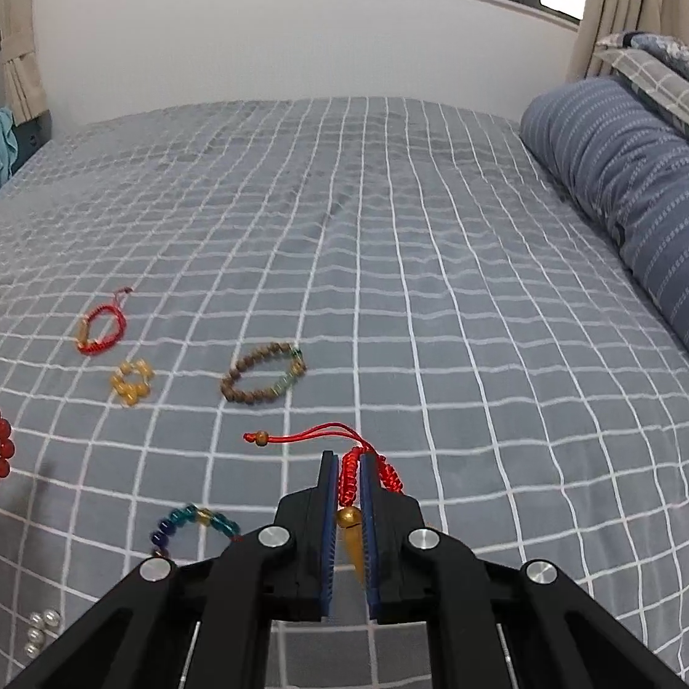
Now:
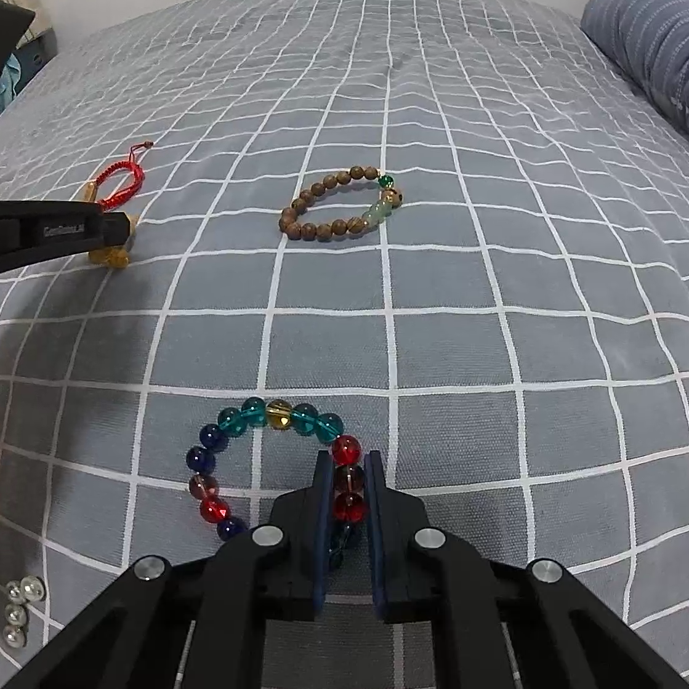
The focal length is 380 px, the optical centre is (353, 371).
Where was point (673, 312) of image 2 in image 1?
[520, 438]
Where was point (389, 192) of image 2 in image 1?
[296, 364]
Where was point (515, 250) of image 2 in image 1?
[382, 407]
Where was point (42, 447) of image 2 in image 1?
[62, 527]
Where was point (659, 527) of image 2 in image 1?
hidden
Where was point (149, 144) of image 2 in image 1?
[128, 289]
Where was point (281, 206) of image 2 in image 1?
[222, 371]
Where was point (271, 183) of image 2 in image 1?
[217, 349]
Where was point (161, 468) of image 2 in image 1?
[145, 547]
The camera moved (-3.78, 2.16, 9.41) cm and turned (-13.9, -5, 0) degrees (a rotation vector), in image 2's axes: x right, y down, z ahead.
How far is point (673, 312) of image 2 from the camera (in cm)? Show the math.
Match in image 1: (520, 438)
Lens distortion: too large to triangulate
Estimated depth ≈ 15.9 cm
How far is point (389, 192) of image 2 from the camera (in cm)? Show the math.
Match in image 1: (296, 364)
Lens distortion: too large to triangulate
Estimated depth ≈ 18.8 cm
